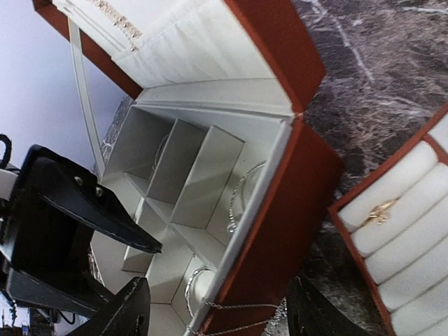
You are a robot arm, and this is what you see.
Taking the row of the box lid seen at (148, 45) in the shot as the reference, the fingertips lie below it.
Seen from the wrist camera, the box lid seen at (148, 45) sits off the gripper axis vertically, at 102 mm up.
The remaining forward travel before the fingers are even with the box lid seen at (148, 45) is 115 mm.
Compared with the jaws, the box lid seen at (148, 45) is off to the left.
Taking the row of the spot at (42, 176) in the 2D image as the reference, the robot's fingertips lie below it.
